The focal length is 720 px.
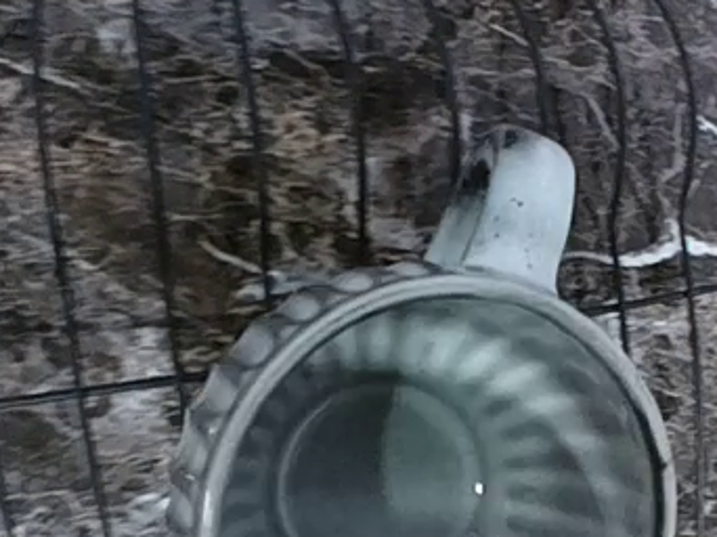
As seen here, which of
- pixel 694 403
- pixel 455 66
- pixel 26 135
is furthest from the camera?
pixel 694 403

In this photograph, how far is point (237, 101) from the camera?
203 millimetres

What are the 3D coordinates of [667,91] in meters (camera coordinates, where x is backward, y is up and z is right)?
(-0.240, 0.064, 0.113)

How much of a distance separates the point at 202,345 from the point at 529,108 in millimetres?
127

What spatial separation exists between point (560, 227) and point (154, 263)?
0.379 ft

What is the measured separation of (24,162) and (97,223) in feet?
0.093

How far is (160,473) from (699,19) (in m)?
0.249

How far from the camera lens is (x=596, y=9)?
23.3 cm

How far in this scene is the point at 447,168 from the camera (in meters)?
0.219

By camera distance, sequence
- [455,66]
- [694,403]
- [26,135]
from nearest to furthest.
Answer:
[26,135], [455,66], [694,403]

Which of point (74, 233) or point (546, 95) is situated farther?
point (546, 95)

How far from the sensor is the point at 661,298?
9.39 inches

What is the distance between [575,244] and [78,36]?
0.169 meters

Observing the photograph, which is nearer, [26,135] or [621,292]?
[26,135]

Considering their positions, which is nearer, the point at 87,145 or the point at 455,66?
the point at 87,145

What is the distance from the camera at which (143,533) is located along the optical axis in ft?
0.644

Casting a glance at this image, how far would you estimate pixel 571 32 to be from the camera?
23.0 centimetres

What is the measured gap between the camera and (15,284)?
0.616ft

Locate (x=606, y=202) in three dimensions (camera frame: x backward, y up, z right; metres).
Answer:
(-0.233, 0.022, 0.084)

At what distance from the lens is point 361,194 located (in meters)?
0.212

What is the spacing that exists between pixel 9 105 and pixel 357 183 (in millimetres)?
105

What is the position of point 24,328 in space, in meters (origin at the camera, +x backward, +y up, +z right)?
(-0.188, -0.017, -0.095)

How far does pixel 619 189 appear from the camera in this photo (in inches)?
9.22
